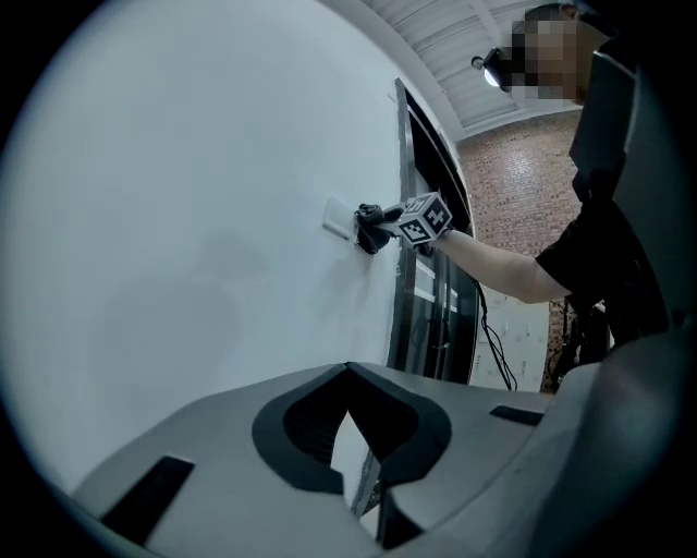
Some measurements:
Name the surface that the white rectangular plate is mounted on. The pale, plain wall
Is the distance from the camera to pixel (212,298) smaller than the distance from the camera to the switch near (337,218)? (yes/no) yes
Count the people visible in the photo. There is one person visible.
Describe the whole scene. A fisheye view shows a gripper's jaws in the foreground, facing a pale wall beside a dark-framed doorway. A person in dark clothing with a headlamp reaches toward a white plate on the wall, with a device bearing black-and-white marker patterns at their wrist. A brick wall and a white ceiling are visible in the background.
